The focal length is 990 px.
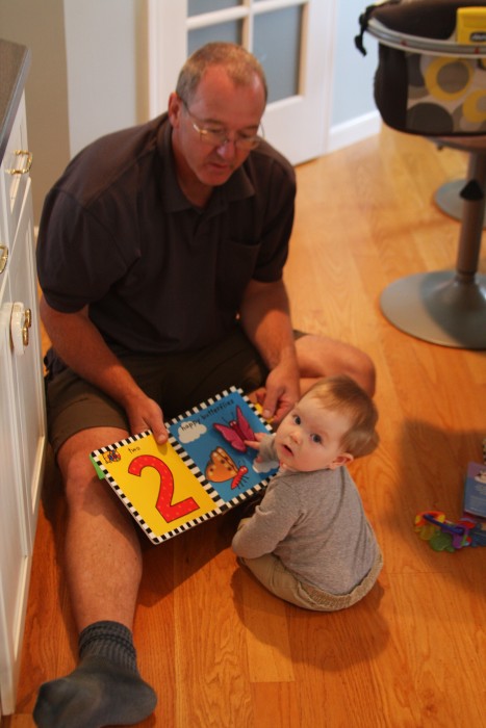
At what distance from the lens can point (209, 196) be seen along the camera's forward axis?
2004mm

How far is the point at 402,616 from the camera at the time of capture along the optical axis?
1.85 metres

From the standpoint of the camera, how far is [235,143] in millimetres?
1843

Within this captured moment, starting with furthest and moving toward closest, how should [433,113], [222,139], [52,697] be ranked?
[433,113], [222,139], [52,697]

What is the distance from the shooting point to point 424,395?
8.13 feet

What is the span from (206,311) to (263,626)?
67 centimetres

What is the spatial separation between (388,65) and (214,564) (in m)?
1.20

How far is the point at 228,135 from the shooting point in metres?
1.83

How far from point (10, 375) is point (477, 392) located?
53.5 inches

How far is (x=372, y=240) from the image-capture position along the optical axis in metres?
3.19

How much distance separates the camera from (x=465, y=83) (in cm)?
223

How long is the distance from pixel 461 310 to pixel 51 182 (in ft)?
4.00

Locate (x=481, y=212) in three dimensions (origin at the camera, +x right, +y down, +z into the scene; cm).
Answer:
(64, -41, 266)

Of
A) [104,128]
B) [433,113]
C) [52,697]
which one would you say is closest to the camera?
[52,697]

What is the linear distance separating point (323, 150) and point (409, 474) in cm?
189

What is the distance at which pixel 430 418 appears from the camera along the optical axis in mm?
2391

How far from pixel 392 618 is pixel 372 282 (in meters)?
1.34

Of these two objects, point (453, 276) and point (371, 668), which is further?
point (453, 276)

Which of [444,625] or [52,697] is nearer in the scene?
[52,697]

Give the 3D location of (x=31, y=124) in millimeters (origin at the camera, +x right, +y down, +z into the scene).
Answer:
(-584, -663, 2727)

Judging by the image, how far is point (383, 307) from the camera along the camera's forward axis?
2828 mm

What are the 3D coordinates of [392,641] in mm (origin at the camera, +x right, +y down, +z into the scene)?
(273, 505, 1799)
